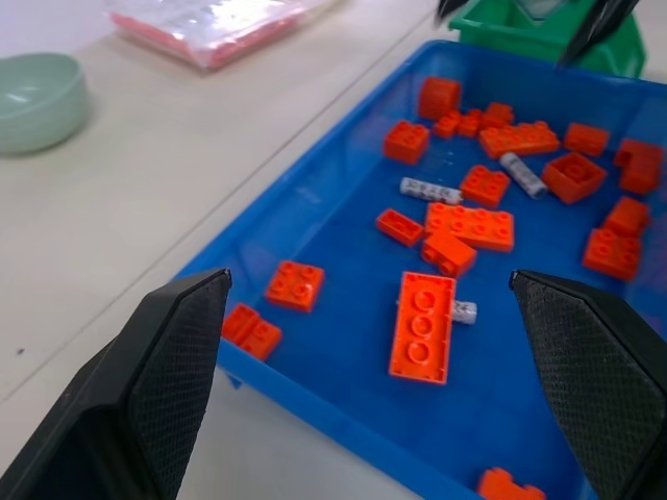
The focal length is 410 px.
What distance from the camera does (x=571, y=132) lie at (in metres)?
0.347

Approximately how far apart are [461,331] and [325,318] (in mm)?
84

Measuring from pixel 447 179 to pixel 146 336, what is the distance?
30.8 centimetres

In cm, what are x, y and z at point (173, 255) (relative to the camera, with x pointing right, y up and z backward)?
(-11.8, -0.1, -30.4)

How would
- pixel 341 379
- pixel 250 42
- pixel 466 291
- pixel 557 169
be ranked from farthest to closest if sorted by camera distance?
pixel 250 42, pixel 557 169, pixel 466 291, pixel 341 379

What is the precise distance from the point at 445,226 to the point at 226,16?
0.435 meters

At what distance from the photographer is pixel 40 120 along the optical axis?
36.8 cm

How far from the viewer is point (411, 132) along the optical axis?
0.353m

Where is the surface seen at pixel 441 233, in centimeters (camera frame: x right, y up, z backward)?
(7.5, 1.4, -28.0)

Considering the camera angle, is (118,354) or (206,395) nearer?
(118,354)

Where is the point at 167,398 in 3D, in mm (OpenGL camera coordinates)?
(-27, -23, -66)

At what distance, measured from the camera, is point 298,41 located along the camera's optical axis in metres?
0.545

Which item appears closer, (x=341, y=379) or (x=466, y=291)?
(x=341, y=379)

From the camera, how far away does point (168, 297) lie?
0.075 metres

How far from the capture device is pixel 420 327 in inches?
9.23

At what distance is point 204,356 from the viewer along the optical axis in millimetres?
82

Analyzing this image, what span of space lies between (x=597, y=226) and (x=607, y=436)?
10.87 inches

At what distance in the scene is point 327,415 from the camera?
0.167 m

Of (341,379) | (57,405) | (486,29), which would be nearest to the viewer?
(57,405)

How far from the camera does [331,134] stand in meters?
0.289

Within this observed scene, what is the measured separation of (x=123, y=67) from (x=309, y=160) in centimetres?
39.4

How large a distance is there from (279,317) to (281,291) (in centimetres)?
1.6

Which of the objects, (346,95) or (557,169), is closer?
(557,169)
